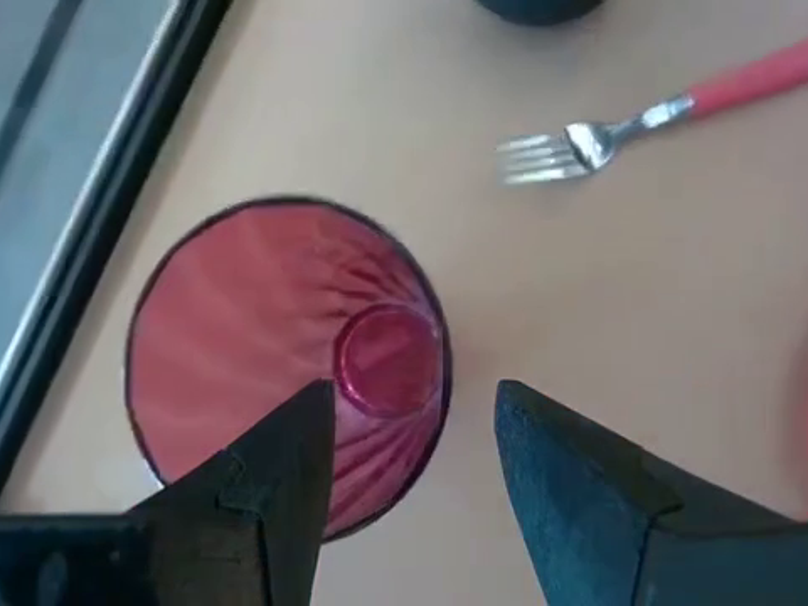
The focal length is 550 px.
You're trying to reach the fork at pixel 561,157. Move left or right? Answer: Right, as far as I can tell.
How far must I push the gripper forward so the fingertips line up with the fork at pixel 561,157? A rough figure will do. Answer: The fork at pixel 561,157: 21 centimetres.
